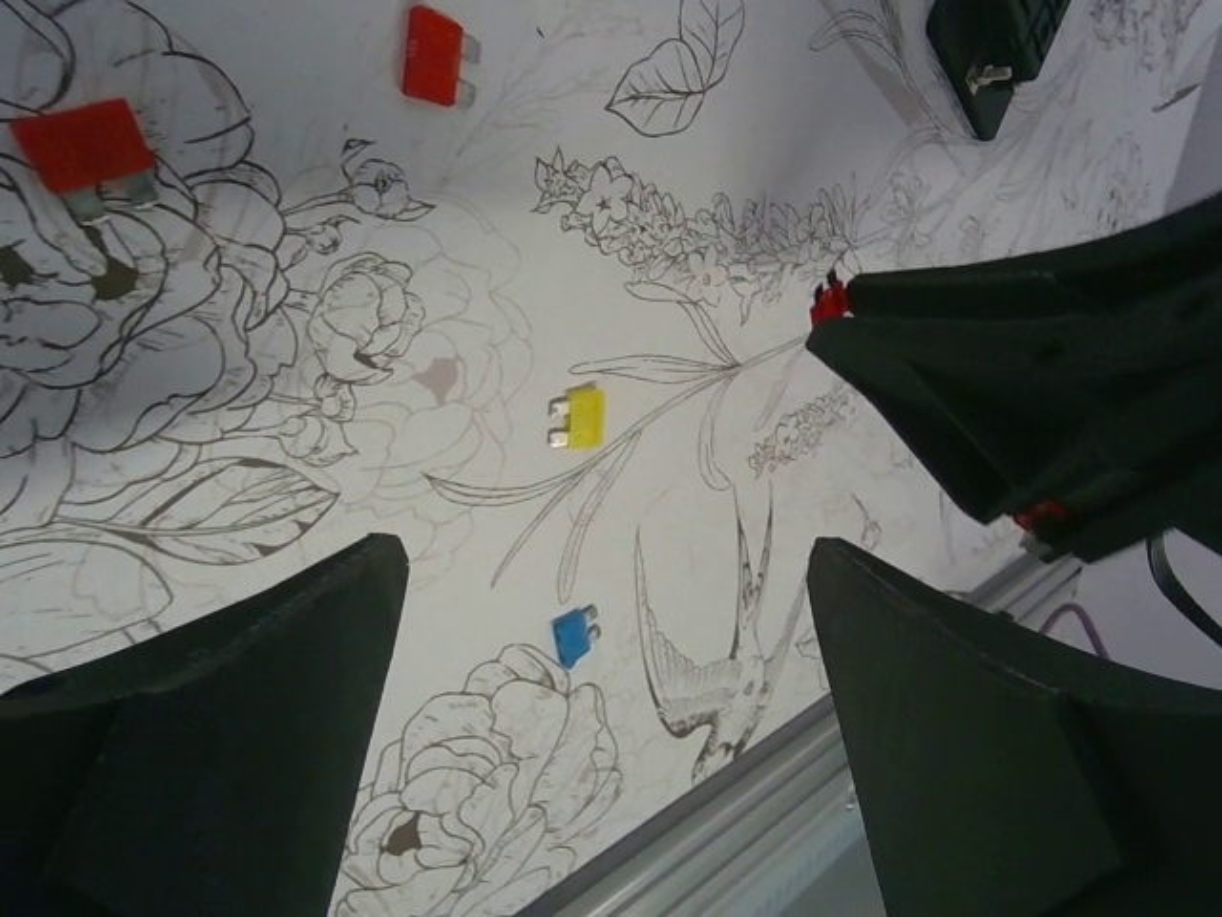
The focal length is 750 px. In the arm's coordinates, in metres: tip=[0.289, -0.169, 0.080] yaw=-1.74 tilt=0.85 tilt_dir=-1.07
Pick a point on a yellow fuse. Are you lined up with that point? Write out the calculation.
Yellow fuse: at (583, 409)
Where the gripper would land if lowered straight down: (403, 450)
Offset right in the image ~ 0.061 m
Offset up in the image ~ -0.002 m
Image right, in the arm's axes = (cos(yaw), sin(yaw)) = (cos(-1.74), sin(-1.74)) = (-0.168, -0.986)
Image up, in the arm's axes = (-sin(yaw), cos(yaw)) = (0.986, -0.168)
Move = offset right * image right + offset up * image up = 0.061 * (-0.168, -0.986) + (-0.002) * (0.986, -0.168) = (-0.012, -0.060) m
New position = tip + move = (0.289, -0.169) + (-0.012, -0.060) = (0.277, -0.229) m
Length of the move = sqrt((-0.012)**2 + (-0.060)**2) = 0.061 m
Lined up (within 0.02 m)? 0.061 >= 0.02, so no
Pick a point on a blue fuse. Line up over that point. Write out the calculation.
Blue fuse: at (575, 631)
Where the gripper would land if lowered straight down: (403, 450)
Offset right in the image ~ 0.057 m
Offset up in the image ~ -0.085 m
Image right, in the arm's axes = (cos(yaw), sin(yaw)) = (cos(-1.74), sin(-1.74)) = (-0.168, -0.986)
Image up, in the arm's axes = (-sin(yaw), cos(yaw)) = (0.986, -0.168)
Move = offset right * image right + offset up * image up = 0.057 * (-0.168, -0.986) + (-0.085) * (0.986, -0.168) = (-0.093, -0.042) m
New position = tip + move = (0.289, -0.169) + (-0.093, -0.042) = (0.196, -0.211) m
Length of the move = sqrt((-0.093)**2 + (-0.042)**2) = 0.102 m
Lined up before moving (within 0.02 m)? 0.102 >= 0.02, so no
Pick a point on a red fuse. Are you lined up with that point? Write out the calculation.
Red fuse: at (440, 46)
Where the gripper would land if lowered straight down: (403, 450)
Offset right in the image ~ 0.019 m
Offset up in the image ~ 0.098 m
Image right, in the arm's axes = (cos(yaw), sin(yaw)) = (cos(-1.74), sin(-1.74)) = (-0.168, -0.986)
Image up, in the arm's axes = (-sin(yaw), cos(yaw)) = (0.986, -0.168)
Move = offset right * image right + offset up * image up = 0.019 * (-0.168, -0.986) + 0.098 * (0.986, -0.168) = (0.093, -0.035) m
New position = tip + move = (0.289, -0.169) + (0.093, -0.035) = (0.382, -0.204) m
Length of the move = sqrt(0.093**2 + (-0.035)**2) = 0.099 m
Lined up (within 0.02 m)? 0.099 >= 0.02, so no
